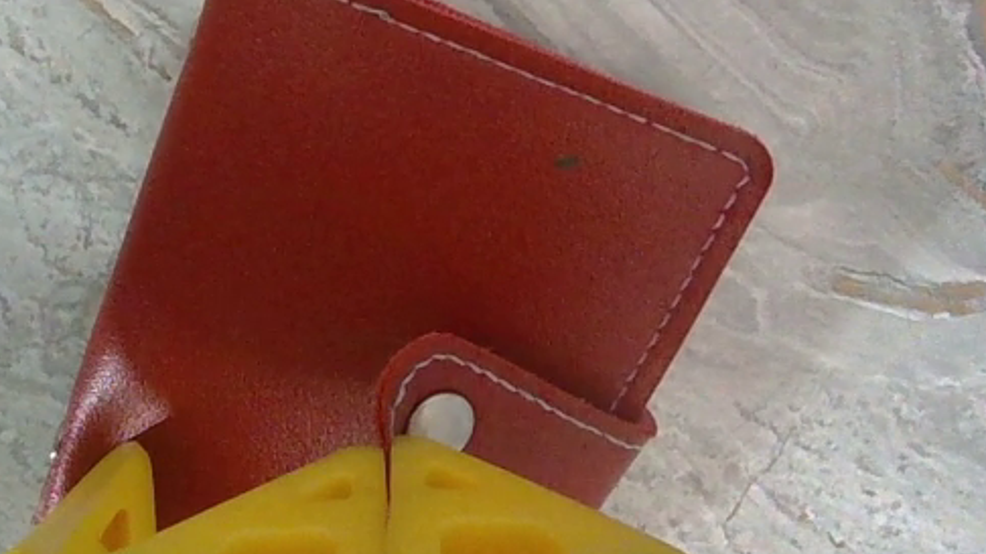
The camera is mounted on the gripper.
Fingertips to the red card holder located at column 394, row 203, what's the distance? I need it in cm. A rough figure will do.
3
